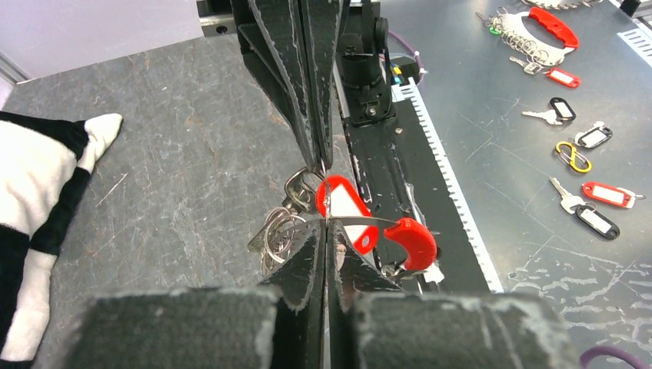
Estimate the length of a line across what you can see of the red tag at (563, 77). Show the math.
Real size ≈ 4.7 cm
Opposite edges: (549, 70), (579, 85)
Size in pixels = √((579 - 549)² + (85 - 70)²) = 34 px
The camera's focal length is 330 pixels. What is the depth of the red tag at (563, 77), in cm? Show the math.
Depth = focal length · real size / size in pixels = 330 · 4.7 / 34 = 45.6 cm
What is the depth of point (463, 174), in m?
0.449
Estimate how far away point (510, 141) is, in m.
0.462
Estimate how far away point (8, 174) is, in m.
0.435
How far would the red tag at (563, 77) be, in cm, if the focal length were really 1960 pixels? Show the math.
Depth = focal length · real size / size in pixels = 1960 · 4.7 / 34 = 270.9 cm
